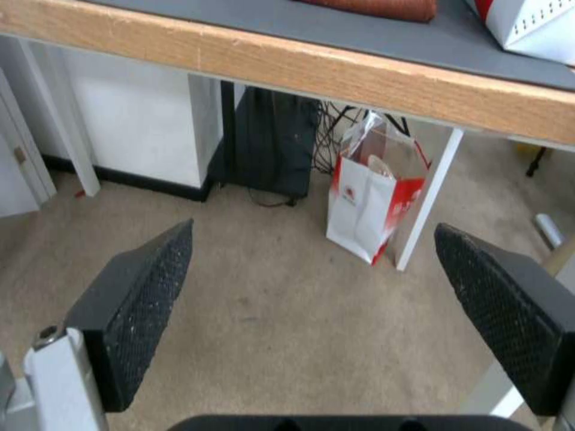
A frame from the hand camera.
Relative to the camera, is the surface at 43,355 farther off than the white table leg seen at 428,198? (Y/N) N
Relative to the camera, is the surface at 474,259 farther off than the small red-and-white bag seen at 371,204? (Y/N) N
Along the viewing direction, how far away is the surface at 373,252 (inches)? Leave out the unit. 42.1
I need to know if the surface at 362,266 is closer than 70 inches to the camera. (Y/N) Y
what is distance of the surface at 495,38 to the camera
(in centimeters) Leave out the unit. 23.9
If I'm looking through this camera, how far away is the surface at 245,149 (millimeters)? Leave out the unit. 1316
